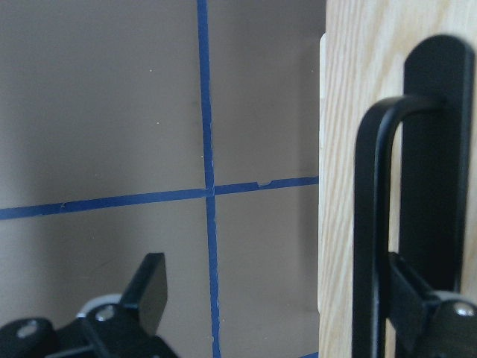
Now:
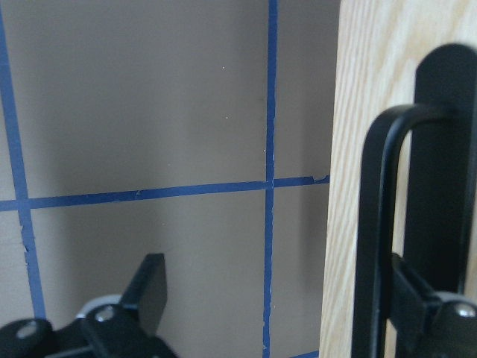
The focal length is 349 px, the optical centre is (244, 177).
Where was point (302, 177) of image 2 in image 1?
[246, 183]
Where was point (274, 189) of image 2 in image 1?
[215, 196]
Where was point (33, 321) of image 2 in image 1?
on the gripper
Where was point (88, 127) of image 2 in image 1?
[2, 136]
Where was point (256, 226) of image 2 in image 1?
[198, 236]
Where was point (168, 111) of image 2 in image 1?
[91, 117]
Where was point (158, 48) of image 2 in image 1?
[77, 51]
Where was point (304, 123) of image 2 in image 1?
[244, 127]
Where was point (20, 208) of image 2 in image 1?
out of view
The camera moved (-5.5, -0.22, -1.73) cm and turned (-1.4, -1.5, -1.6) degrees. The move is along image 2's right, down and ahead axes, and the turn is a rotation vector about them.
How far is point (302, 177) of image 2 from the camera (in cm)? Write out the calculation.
In image 1: (246, 183)
Lens distortion: small
Corrected for the turn = (246, 183) rotated by (1.4, 1.5, 1.6) degrees = (255, 175)
Shift in x = 255 − 302 = -47 px
Pixels from centre = 255 − 244 = 11 px
Depth = (focal length × move right − pixels from centre × move ahead) / shift = (349 × (-5.5) − 11 × (-1.73)) / (-47) = (-1919.5 − (-19.03)) / (-47) = -1900.47 / (-47) = 40.4 cm
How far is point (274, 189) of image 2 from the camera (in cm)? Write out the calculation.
In image 1: (215, 196)
Lens distortion: small
Corrected for the turn = (215, 196) rotated by (1.4, 1.5, 1.6) degrees = (224, 187)
Shift in x = 224 − 274 = -50 px
Pixels from centre = 224 − 244 = -20 px
Depth = (focal length × move right − pixels from centre × move ahead) / shift = (349 × (-5.5) − (-20) × (-1.73)) / (-50) = (-1919.5 − 34.6) / (-50) = -1954.1 / (-50) = 39.1 cm
